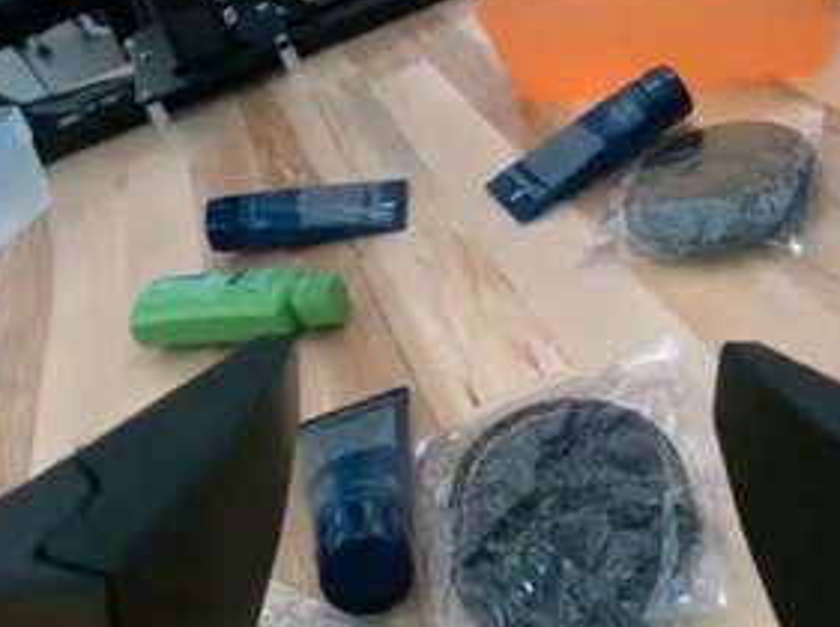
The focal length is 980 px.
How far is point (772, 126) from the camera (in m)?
0.442
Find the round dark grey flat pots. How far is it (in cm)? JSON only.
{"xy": [563, 509], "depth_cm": 29.4}
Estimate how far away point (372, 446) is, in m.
0.330
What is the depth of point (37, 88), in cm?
111.3
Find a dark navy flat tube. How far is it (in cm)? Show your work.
Pixel: (351, 494)
Opposite edges: (308, 506), (409, 499)
Size in the image = sqrt((409 - 308)^2 + (506 - 499)^2) = 101 px
Real size: about 3.3 cm
Distance = focal length * real size / size in the image = 980 * 3.3 / 101 = 32.0 cm
